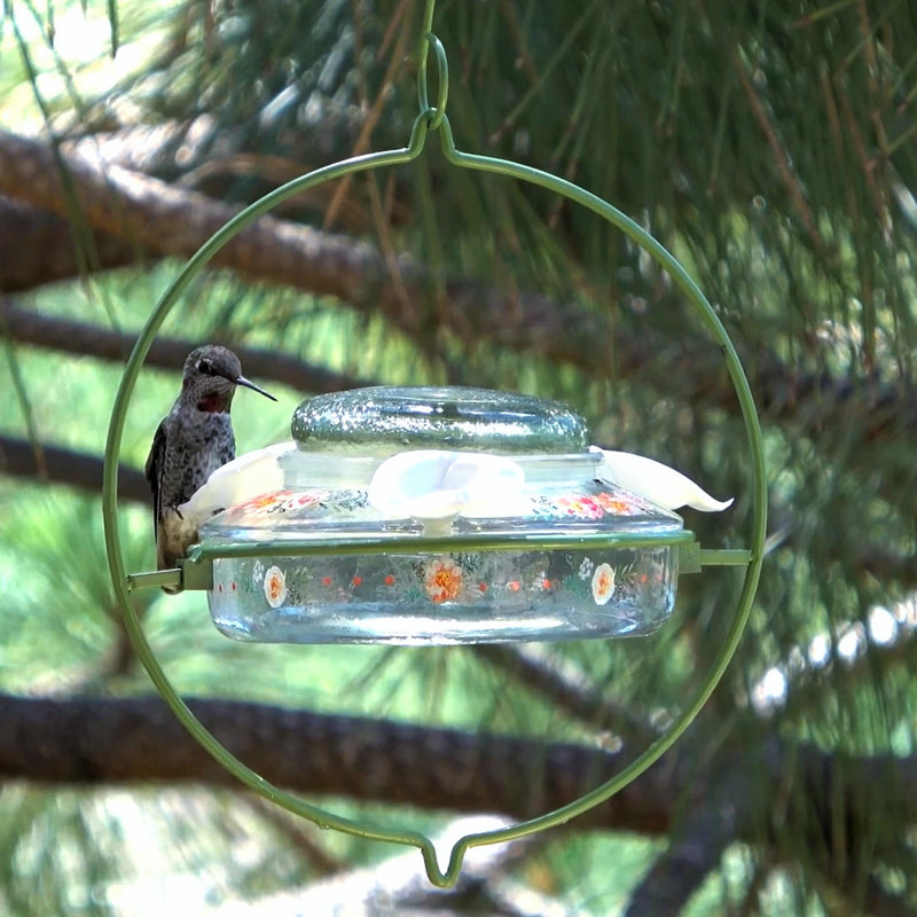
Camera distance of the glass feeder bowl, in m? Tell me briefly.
I'd estimate 0.721 m.
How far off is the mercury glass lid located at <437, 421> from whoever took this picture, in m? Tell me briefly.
The mercury glass lid located at <437, 421> sits about 0.802 m away.
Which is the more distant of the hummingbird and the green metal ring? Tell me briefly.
It's the hummingbird.
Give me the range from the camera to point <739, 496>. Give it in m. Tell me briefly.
The camera is 1.244 m from point <739, 496>.
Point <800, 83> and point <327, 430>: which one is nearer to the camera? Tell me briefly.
Should be point <327, 430>.
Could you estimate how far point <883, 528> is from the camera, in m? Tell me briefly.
The depth is 1.189 m.
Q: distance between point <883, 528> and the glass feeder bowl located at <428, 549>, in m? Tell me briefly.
Approximately 0.514 m.
